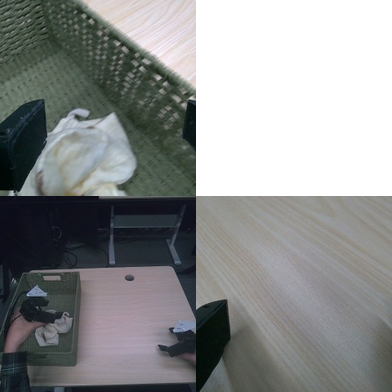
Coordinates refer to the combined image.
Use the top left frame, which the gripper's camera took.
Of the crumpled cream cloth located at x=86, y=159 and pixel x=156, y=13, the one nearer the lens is the crumpled cream cloth located at x=86, y=159.
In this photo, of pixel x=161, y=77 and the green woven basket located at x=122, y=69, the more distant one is the green woven basket located at x=122, y=69.
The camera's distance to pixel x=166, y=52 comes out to 31.4 centimeters.
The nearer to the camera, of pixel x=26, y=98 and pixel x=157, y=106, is pixel x=157, y=106.
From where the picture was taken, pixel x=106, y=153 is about 18.5 centimeters away.
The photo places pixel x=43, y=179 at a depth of 17.6 centimeters.
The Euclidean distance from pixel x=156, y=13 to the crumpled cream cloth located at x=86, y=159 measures 33.1 centimeters.
